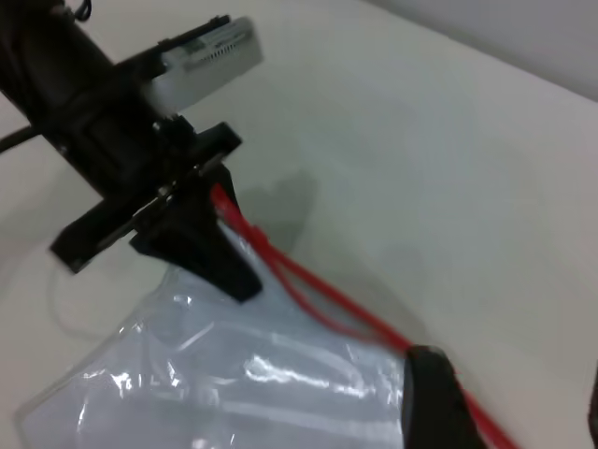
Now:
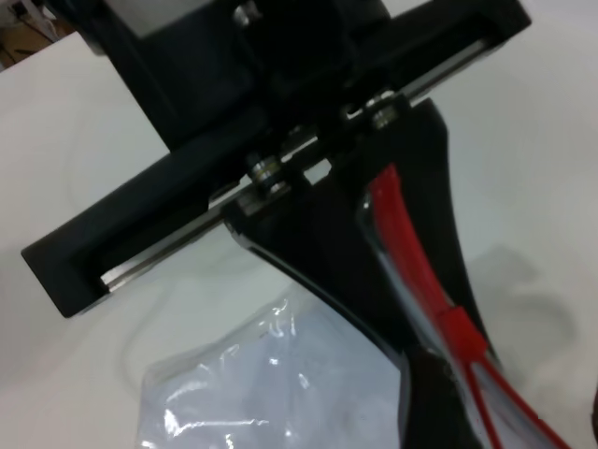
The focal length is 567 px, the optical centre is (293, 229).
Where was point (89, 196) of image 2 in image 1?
out of view
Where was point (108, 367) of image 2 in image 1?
[21, 301]
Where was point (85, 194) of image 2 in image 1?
out of view
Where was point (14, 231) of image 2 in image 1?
out of view
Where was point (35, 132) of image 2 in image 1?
out of view
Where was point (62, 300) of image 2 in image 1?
moved
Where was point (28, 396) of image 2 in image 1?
out of view
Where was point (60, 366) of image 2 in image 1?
out of view
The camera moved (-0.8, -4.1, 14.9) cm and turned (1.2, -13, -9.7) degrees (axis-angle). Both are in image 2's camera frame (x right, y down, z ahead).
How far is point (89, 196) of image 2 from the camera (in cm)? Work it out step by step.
Same point in image 1: out of view, so can't triangulate
Depth by eye ≈ 42.5 cm
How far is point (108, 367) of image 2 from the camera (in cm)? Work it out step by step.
Same point in image 1: (21, 301)
Lens distortion: small
Without the rotation = (21, 301) rotated by (-1.2, 13, 9.7) degrees = (157, 274)
Shift in y = 274 − 367 = -93 px
Pixels from centre = 274 − 229 = 45 px
Depth = (focal length × move down − pixels from centre × move ahead) / shift = (567 × (-4.1) − 45 × 14.9) / (-93) = (-2324.7 − 670.5) / (-93) = -2995.2 / (-93) = 32.2 cm
